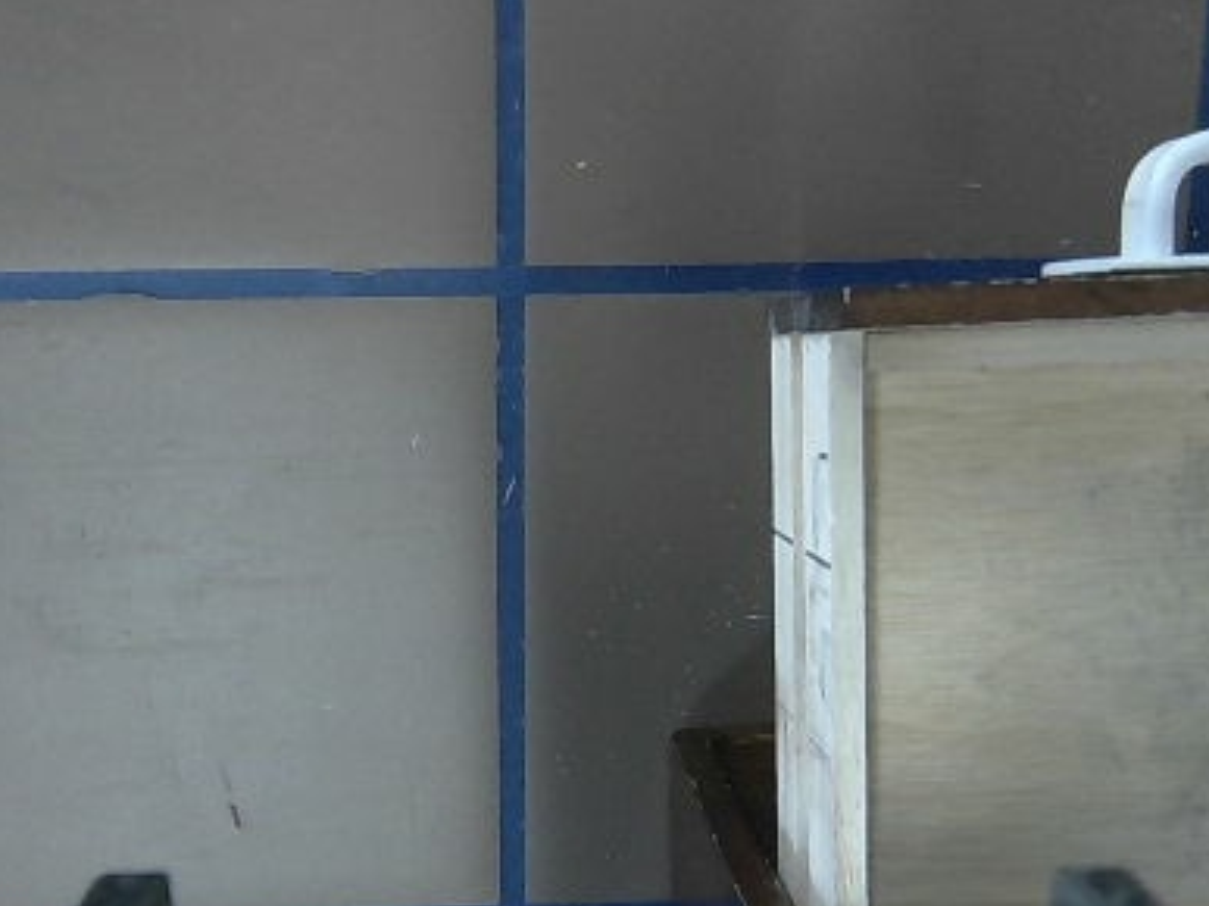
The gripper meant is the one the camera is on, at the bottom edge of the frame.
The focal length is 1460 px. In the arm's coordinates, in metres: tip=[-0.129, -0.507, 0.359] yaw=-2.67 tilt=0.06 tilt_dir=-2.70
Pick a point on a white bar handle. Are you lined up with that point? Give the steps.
White bar handle: pixel (1163, 167)
Spot straight below the gripper: (502, 430)
Offset right in the image: about 0.155 m
Offset up in the image: about 0.082 m
Image right, in the arm's axes = (cos(yaw), sin(yaw)) = (cos(-2.67), sin(-2.67)) = (-0.891, -0.454)
Image up, in the arm's axes = (-sin(yaw), cos(yaw)) = (0.454, -0.891)
Move = offset right * image right + offset up * image up = 0.155 * (-0.891, -0.454) + 0.082 * (0.454, -0.891) = (-0.101, -0.143) m
New position = tip + move = (-0.129, -0.507) + (-0.101, -0.143) = (-0.230, -0.650) m
Length of the move = sqrt((-0.101)^2 + (-0.143)^2) = 0.175 m
Lined up (within 0.02 m)? 0.175 >= 0.02, so no
